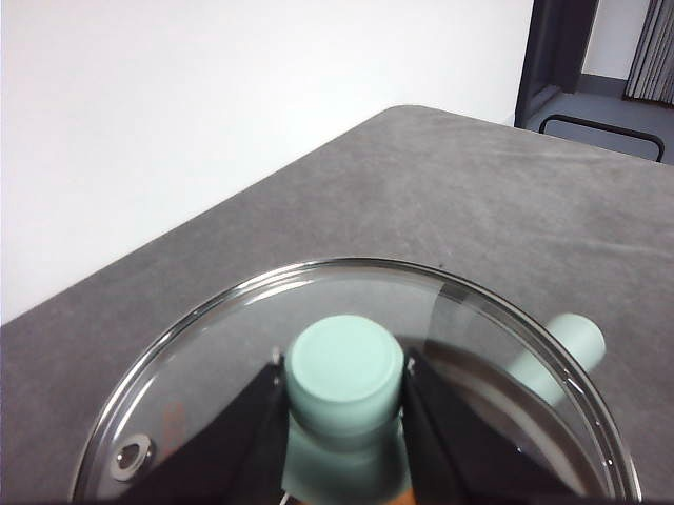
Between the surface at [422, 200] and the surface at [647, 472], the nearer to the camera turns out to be the surface at [647, 472].
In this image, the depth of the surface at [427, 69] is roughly 90cm.
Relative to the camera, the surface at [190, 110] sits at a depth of 53cm.
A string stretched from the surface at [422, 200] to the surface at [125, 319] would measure 36cm.
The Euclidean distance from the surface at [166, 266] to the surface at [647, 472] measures 45cm.
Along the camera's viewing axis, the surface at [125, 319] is 45cm out.
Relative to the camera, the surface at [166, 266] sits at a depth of 51cm.
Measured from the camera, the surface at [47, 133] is 43cm away.
